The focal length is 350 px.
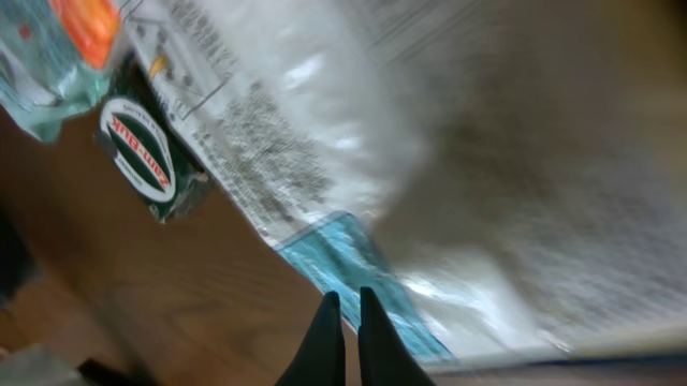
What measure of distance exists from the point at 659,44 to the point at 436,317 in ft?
0.41

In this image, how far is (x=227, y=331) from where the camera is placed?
0.881ft

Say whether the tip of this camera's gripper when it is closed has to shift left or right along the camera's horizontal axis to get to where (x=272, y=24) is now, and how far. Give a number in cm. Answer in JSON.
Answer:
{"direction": "left", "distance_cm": 2.6}

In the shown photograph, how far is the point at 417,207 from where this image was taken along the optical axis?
13.9 centimetres

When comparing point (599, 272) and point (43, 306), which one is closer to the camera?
point (599, 272)

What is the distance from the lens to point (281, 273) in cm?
20.2

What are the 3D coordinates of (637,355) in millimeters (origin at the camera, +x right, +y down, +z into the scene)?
(104, 57, 121)

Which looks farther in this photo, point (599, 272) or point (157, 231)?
point (157, 231)

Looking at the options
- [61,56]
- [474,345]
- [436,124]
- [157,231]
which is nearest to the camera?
[436,124]

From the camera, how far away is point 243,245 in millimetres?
208

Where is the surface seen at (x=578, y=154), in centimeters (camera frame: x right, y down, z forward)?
(7.2, -1.1, 10.4)

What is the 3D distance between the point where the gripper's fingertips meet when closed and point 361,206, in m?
0.07

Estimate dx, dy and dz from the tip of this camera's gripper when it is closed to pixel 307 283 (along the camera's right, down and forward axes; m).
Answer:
(-0.018, 0.016, 0.099)

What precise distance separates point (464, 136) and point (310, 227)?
0.08 metres

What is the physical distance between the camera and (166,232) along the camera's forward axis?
0.25 metres

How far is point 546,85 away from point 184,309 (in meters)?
0.30

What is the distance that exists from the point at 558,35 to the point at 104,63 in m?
0.18

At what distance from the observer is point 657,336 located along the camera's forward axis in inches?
4.52

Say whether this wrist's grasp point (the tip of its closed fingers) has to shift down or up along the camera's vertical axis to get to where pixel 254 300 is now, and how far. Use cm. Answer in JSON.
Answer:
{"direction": "down", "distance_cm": 3.7}

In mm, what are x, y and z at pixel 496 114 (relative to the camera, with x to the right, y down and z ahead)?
(50, -25, 111)

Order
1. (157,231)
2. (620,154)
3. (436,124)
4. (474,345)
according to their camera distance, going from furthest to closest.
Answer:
1. (157,231)
2. (474,345)
3. (436,124)
4. (620,154)

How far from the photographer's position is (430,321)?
161mm

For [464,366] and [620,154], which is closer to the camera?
[620,154]

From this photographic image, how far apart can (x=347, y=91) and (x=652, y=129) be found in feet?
0.31

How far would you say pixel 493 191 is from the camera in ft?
0.40

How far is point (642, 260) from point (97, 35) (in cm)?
22.2

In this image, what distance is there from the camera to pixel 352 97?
133 mm
